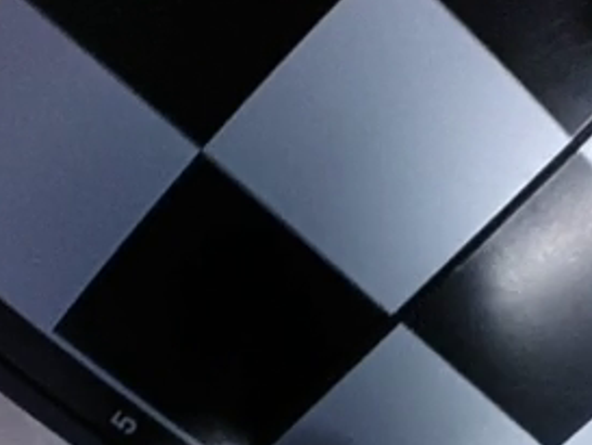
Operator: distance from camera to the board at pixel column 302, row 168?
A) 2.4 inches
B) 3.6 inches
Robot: B
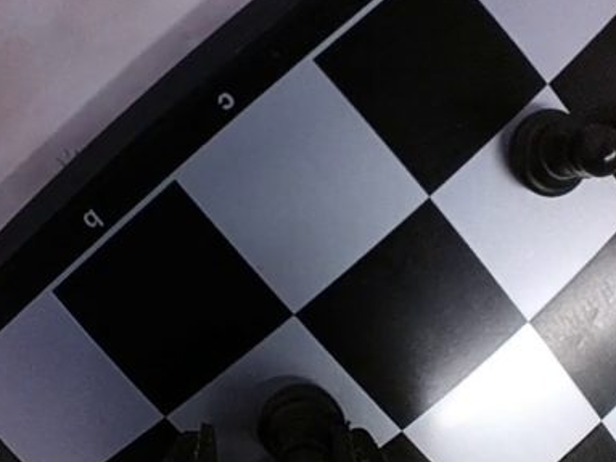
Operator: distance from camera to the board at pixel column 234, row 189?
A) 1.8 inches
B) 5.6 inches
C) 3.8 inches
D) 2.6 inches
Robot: C
